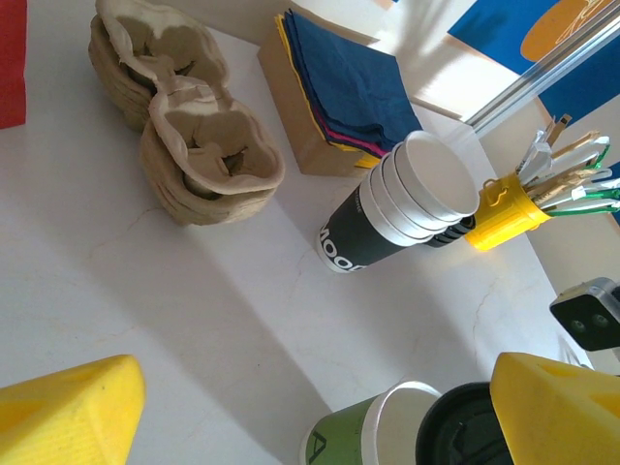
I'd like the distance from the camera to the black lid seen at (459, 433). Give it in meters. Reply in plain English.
0.225 m, roughly.
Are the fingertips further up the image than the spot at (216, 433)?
Yes.
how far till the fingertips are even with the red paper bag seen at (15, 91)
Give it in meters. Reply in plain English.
The red paper bag seen at (15, 91): 0.224 m.
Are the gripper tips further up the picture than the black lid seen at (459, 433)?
Yes.
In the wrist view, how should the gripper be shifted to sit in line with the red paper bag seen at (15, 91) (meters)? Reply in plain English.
Jog 0.220 m to the left and 0.045 m up.
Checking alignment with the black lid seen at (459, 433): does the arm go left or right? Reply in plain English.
Right, no doubt.
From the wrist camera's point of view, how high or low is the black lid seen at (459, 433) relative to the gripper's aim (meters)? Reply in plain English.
Shift 0.134 m down to line up.
